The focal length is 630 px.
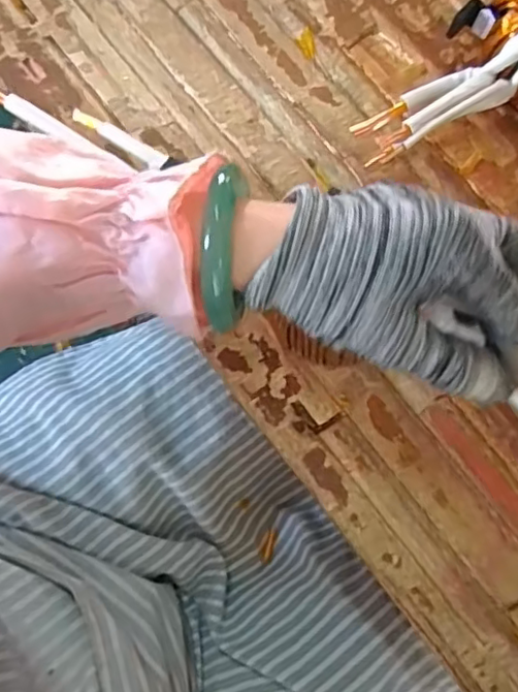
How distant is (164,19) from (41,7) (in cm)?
7.8

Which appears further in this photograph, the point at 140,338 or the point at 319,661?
the point at 140,338

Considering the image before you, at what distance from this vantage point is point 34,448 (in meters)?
0.430

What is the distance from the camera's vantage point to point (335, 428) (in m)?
0.318

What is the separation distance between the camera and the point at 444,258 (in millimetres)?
221

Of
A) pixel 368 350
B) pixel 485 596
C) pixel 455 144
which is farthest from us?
pixel 455 144

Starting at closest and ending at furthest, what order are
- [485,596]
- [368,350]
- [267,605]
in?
1. [368,350]
2. [485,596]
3. [267,605]

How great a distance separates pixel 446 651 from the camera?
0.293m

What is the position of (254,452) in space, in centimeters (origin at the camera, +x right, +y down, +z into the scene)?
(-0.3, 7.2, 44.0)

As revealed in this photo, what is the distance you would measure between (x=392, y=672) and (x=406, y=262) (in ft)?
0.886

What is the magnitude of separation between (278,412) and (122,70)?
0.754 feet

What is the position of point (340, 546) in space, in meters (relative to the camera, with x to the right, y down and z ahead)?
(0.054, 0.131, 0.425)

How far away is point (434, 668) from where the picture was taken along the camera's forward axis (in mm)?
386

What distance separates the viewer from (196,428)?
42.4cm

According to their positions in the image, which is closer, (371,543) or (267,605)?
(371,543)

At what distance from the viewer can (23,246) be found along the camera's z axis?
24.2 centimetres

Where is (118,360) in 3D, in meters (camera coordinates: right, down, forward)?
(-0.099, 0.009, 0.448)

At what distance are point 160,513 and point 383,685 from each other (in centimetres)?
17.1

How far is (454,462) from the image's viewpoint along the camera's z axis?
1.026ft

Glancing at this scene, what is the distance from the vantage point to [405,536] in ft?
1.000

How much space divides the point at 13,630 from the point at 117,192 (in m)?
0.237

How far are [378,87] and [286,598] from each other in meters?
0.327

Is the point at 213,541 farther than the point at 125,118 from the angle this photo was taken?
Yes
